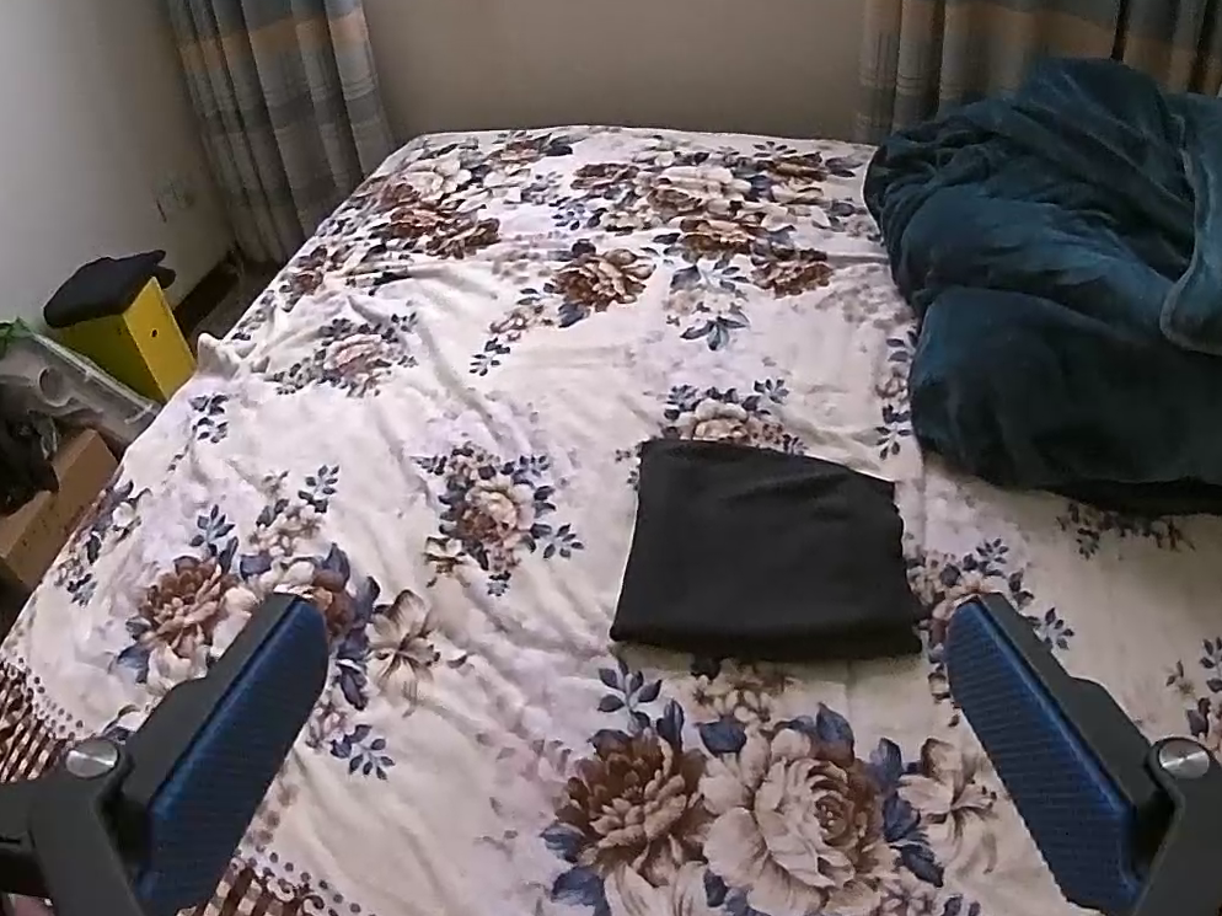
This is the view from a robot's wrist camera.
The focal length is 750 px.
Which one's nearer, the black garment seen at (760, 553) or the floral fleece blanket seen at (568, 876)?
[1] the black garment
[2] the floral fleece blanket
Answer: [2]
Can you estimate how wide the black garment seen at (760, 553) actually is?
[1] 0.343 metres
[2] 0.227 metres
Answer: [1]
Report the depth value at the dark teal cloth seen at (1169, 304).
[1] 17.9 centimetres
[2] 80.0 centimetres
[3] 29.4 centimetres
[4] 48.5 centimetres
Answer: [2]
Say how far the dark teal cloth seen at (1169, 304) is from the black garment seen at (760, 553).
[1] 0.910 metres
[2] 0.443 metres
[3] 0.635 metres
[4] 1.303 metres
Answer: [3]
